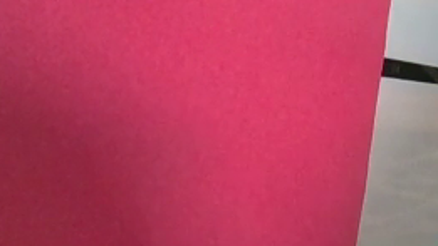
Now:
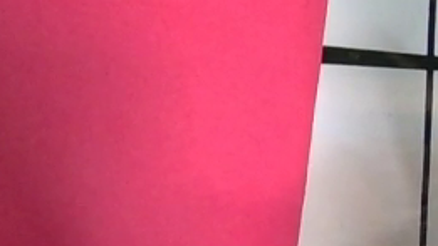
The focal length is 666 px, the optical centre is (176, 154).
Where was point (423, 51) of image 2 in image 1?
out of view
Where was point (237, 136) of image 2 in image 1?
[288, 146]
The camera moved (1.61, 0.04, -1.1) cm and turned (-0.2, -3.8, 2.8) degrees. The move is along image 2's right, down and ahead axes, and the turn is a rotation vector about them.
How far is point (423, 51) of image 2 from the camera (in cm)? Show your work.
Match in image 1: out of view, so can't triangulate
Depth ≈ 17.6 cm
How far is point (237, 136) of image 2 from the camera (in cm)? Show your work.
Match in image 1: (288, 146)
Lens distortion: small
Corrected for the turn = (288, 146) rotated by (0.2, 3.8, -2.8) degrees = (333, 137)
Shift in x = 333 - 237 = 96 px
Pixels from centre = 333 - 176 = 157 px
Depth = (focal length * move right - pixels from centre * move ahead) / shift = (666 * 1.61 - 157 * (-1.1)) / 96 = (1072.26 - (-172.7)) / 96 = 1244.96 / 96 = 13.0 cm
